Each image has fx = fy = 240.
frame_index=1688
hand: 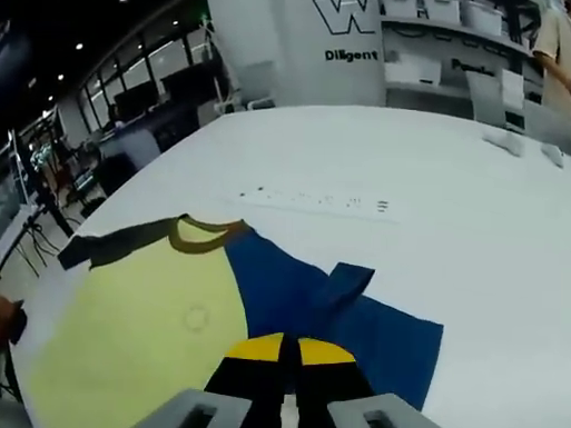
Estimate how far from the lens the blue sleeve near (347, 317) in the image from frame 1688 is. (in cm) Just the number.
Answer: 19.2
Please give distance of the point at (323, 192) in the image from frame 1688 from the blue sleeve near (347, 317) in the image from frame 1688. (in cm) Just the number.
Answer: 21.3
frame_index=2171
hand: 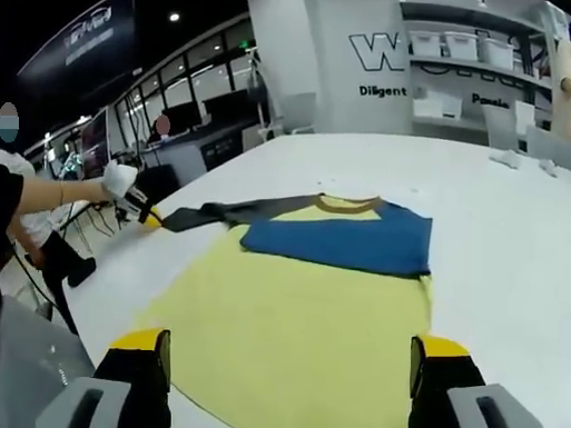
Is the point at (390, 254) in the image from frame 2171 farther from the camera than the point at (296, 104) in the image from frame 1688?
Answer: no
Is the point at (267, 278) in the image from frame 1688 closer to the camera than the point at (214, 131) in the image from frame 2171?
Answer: yes
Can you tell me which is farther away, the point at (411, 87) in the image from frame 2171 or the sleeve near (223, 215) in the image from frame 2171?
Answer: point at (411, 87) in the image from frame 2171
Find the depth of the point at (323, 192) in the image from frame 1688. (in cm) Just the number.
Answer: 36.4
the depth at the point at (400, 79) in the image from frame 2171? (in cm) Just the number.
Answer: 200.0
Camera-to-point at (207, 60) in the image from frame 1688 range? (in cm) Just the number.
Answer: 198.4
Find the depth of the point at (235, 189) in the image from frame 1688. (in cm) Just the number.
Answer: 41.9
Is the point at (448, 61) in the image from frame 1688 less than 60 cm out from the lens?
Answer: no
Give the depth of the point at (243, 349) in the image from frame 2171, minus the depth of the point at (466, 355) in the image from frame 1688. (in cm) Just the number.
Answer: 8.6
